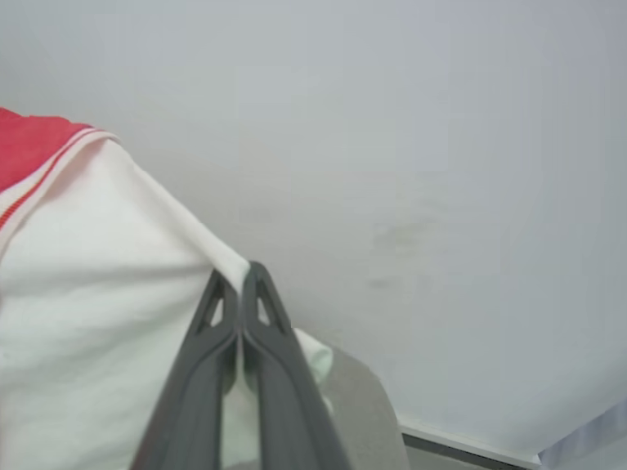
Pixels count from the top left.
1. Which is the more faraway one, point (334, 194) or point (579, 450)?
Point (579, 450), it's more distant.
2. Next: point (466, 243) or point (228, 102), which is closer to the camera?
It looks like point (228, 102) is nearer.
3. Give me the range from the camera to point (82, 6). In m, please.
0.397m.
